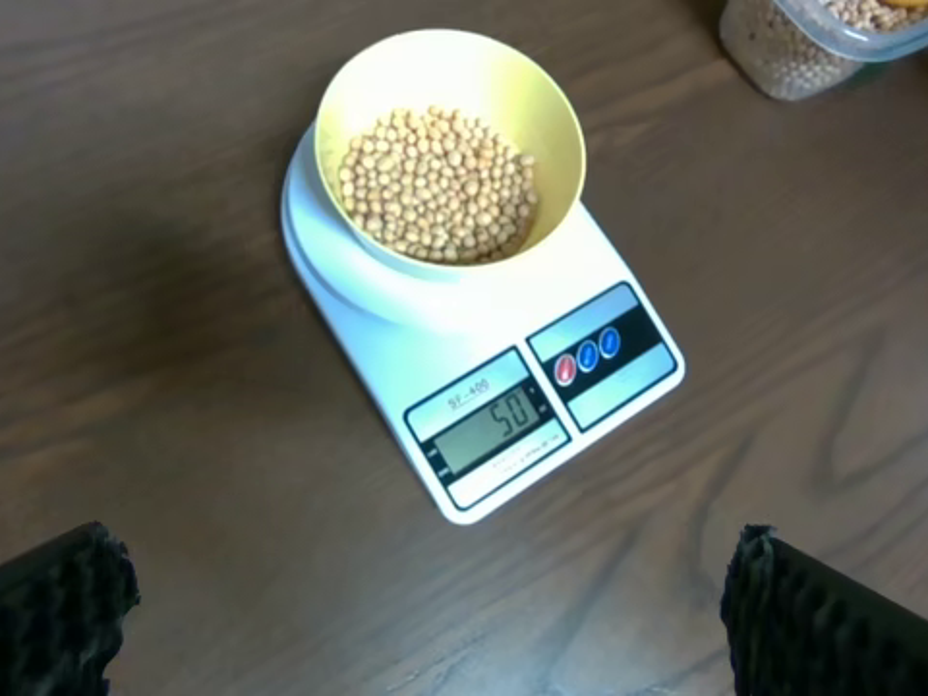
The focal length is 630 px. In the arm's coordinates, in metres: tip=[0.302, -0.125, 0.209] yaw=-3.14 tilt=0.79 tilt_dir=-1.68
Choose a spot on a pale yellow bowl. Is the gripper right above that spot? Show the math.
Pale yellow bowl: at (426, 68)
Spot straight below the gripper: (376, 565)
Gap right in the picture ≈ 0.011 m
Gap up in the picture ≈ 0.226 m
Picture right, in the arm's axes = (cos(yaw), sin(yaw)) = (cos(-3.14), sin(-3.14)) = (-1.000, -0.002)
Picture up, in the arm's axes = (-sin(yaw), cos(yaw)) = (0.002, -1.000)
Move = gap right × picture right + gap up × picture up = 0.011 × (-1.000, -0.002) + 0.226 × (0.002, -1.000) = (-0.011, -0.226) m
New position = tip + move = (0.302, -0.125) + (-0.011, -0.226) = (0.291, -0.351) m
Length of the move = √((-0.011)² + (-0.226)²) = 0.226 m
Lined up (within 0.02 m)? 0.226 ≥ 0.02, so no
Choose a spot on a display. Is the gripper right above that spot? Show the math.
Display: at (499, 422)
Spot straight below the gripper: (376, 565)
Gap right in the picture ≈ 0.057 m
Gap up in the picture ≈ 0.067 m
Picture right, in the arm's axes = (cos(yaw), sin(yaw)) = (cos(-3.14), sin(-3.14)) = (-1.000, -0.002)
Picture up, in the arm's axes = (-sin(yaw), cos(yaw)) = (0.002, -1.000)
Move = gap right × picture right + gap up × picture up = 0.057 × (-1.000, -0.002) + 0.067 × (0.002, -1.000) = (-0.057, -0.067) m
New position = tip + move = (0.302, -0.125) + (-0.057, -0.067) = (0.245, -0.192) m
Length of the move = √((-0.057)² + (-0.067)²) = 0.088 m
Lined up (within 0.02 m)? 0.088 ≥ 0.02, so no
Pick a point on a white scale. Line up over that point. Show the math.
White scale: at (513, 360)
Spot straight below the gripper: (376, 565)
Gap right in the picture ≈ 0.063 m
Gap up in the picture ≈ 0.098 m
Picture right, in the arm's axes = (cos(yaw), sin(yaw)) = (cos(-3.14), sin(-3.14)) = (-1.000, -0.002)
Picture up, in the arm's axes = (-sin(yaw), cos(yaw)) = (0.002, -1.000)
Move = gap right × picture right + gap up × picture up = 0.063 × (-1.000, -0.002) + 0.098 × (0.002, -1.000) = (-0.063, -0.098) m
New position = tip + move = (0.302, -0.125) + (-0.063, -0.098) = (0.239, -0.223) m
Length of the move = √((-0.063)² + (-0.098)²) = 0.117 m
Lined up before moving (within 0.02 m)? 0.117 ≥ 0.02, so no
